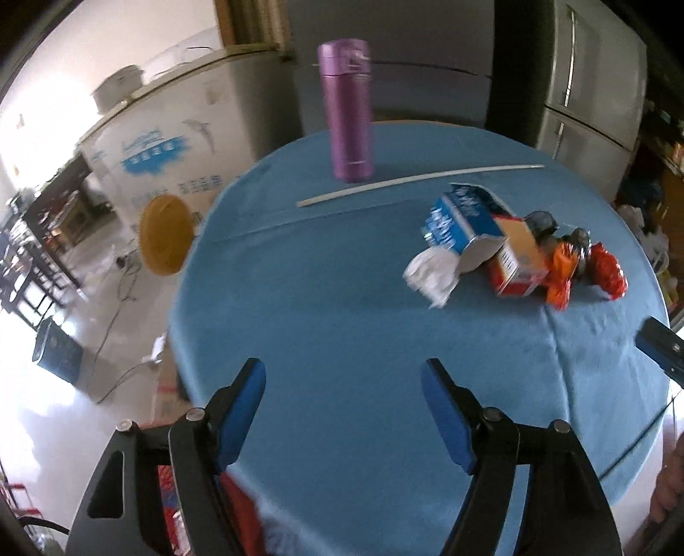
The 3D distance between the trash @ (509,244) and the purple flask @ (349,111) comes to 25.4 cm.
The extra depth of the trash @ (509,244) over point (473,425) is 14.7 cm.
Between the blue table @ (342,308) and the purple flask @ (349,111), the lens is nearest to the blue table.
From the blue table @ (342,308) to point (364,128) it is 25.4 cm.
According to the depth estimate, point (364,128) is 31.2 cm from the camera.
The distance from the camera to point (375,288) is 25.5 cm.
